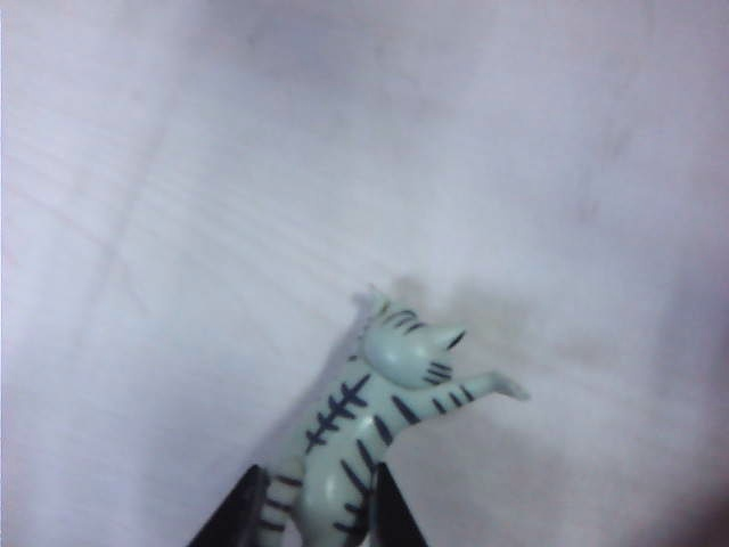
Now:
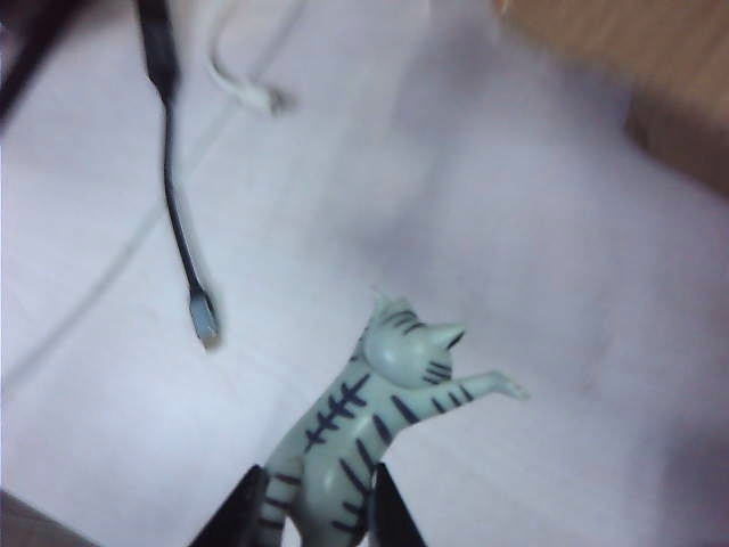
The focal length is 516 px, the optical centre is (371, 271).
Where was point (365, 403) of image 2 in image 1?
moved
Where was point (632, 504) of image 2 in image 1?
[662, 404]
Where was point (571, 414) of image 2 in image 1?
[559, 258]
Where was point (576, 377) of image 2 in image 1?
[570, 198]
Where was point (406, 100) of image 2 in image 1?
out of view
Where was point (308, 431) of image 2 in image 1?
on the gripper
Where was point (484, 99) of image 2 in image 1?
out of view
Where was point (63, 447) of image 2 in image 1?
out of view
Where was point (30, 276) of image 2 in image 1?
out of view
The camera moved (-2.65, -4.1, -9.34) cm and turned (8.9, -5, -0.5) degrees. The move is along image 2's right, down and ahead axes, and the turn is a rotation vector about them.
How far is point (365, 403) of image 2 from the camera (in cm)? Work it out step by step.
Match in image 1: it moved, so can't triangulate
Depth by eye: about 9.9 cm
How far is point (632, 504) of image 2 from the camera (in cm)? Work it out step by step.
Match in image 1: (662, 404)
Lens distortion: small
Without the rotation = (662, 404) rotated by (-8.9, 5, 0.5) degrees = (742, 508)
Parallax in x = 742 - 632 = 110 px
Pixels from centre = 742 - 371 = 371 px
Depth = (focal length * move right - pixels from centre * move ahead) / parallax = (516 * (-2.65) - 371 * (-9.34)) / 110 = (-1367.4 - (-3465.14)) / 110 = 2097.74 / 110 = 19.1 cm
